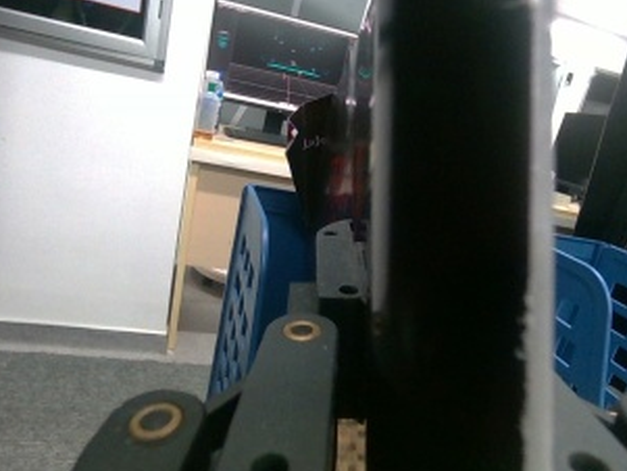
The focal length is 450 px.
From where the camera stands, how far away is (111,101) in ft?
4.192

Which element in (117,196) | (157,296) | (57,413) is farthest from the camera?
(157,296)

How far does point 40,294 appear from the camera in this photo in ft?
4.655

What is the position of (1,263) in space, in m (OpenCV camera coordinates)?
(-0.937, 0.084, 1.360)

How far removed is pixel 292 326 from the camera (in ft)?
0.261

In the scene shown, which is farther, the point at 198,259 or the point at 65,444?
the point at 198,259

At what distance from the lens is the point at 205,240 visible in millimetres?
1498

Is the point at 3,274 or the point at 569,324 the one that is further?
the point at 3,274

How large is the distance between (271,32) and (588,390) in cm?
174.4

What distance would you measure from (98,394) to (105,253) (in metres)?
0.421

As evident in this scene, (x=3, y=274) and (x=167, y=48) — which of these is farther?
(x=3, y=274)

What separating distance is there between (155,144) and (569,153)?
1.929 m

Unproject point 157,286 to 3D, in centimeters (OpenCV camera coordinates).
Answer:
(-51.2, 16.8, 149.1)

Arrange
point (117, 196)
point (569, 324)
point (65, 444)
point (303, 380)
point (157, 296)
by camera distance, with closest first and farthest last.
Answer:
1. point (303, 380)
2. point (569, 324)
3. point (65, 444)
4. point (117, 196)
5. point (157, 296)

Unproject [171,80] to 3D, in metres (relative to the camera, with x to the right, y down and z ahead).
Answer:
(-0.404, -0.444, 1.292)

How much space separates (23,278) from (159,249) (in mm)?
409

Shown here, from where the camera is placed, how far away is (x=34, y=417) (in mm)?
1186

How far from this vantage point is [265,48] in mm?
1720

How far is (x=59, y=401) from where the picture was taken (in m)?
1.262

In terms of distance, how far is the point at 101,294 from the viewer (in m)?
1.459

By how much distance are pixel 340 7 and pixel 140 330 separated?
1626mm

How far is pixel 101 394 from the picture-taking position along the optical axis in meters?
1.321

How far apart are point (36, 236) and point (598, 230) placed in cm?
177.6
